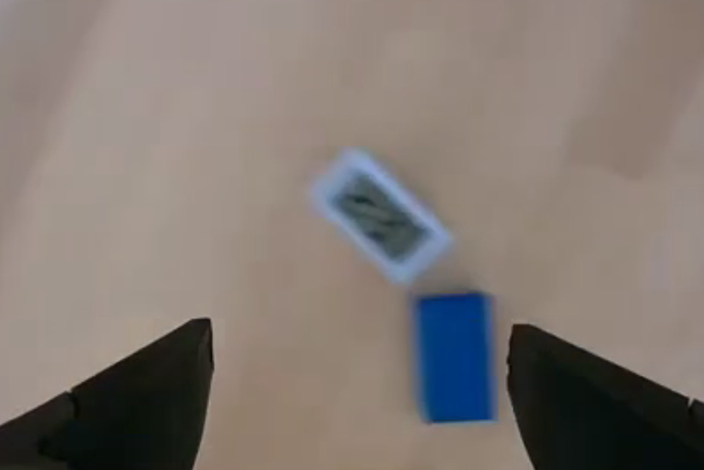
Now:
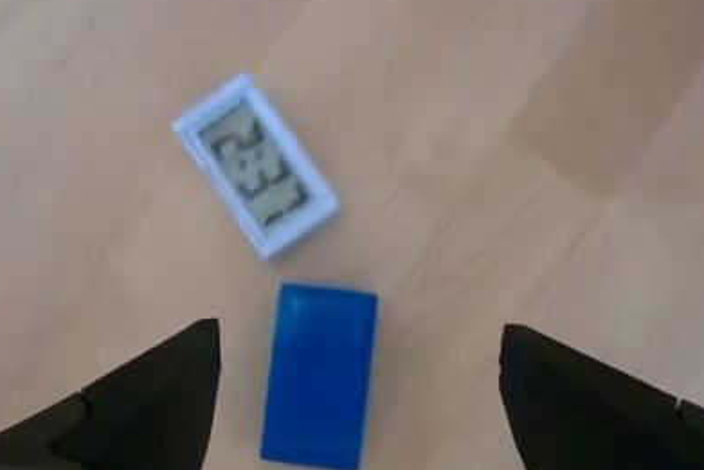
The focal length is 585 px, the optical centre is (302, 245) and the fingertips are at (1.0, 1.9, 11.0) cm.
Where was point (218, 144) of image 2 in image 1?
[349, 206]
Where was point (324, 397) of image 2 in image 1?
[464, 375]
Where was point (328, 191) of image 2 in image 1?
[442, 228]
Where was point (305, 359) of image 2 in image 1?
[442, 347]
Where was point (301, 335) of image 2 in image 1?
[435, 331]
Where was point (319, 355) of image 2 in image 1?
[452, 343]
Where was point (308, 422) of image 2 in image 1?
[453, 392]
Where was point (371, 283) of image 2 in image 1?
[478, 285]
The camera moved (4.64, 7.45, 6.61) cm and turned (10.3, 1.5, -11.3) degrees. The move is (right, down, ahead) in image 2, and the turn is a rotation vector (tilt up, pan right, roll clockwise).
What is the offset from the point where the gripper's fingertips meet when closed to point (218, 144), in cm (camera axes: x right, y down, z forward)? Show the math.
Same point in image 1: (349, 206)
Lens distortion: small
Corrected for the turn = (349, 206) rotated by (-10.3, -1.5, 11.3) degrees = (330, 319)
Shift in y = 319 - 144 = 175 px
Pixels from centre = 319 - 245 = 74 px
Depth = (focal length * move down - pixels from centre * move ahead) / shift = (585 * 7.45 - 74 * 6.61) / 175 = (4358.25 - 489.14) / 175 = 3869.11 / 175 = 22.1 cm
Right of the camera = (x - centre x) * depth / focal length = (218 - 302) * 22.1 / 585 = -3.2 cm
Down from the camera = (y - centre y) * depth / focal length = (144 - 245) * 22.1 / 585 = -3.8 cm
Offset = (right, down, depth) - fingertips = (-3.2, -3.8, 22.1) - (1.0, 1.9, 11.0) = (-4.2, -5.7, 11.1) cm
Between the fingers? no
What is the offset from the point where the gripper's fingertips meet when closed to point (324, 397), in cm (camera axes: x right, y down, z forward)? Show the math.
Same point in image 1: (464, 375)
Lens distortion: small
Corrected for the turn = (464, 375) rotated by (-10.3, -1.5, 11.3) degrees = (417, 520)
Shift in y = 520 - 397 = 123 px
Pixels from centre = 520 - 245 = 275 px
Depth = (focal length * move down - pixels from centre * move ahead) / shift = (585 * 7.45 - 275 * 6.61) / 123 = (4358.25 - 1817.75) / 123 = 2540.5 / 123 = 20.7 cm
Right of the camera = (x - centre x) * depth / focal length = (324 - 302) * 20.7 / 585 = 0.8 cm
Down from the camera = (y - centre y) * depth / focal length = (397 - 245) * 20.7 / 585 = 5.4 cm
Offset = (right, down, depth) - fingertips = (0.8, 5.4, 20.7) - (1.0, 1.9, 11.0) = (-0.2, 3.5, 9.7) cm
Between the fingers? no
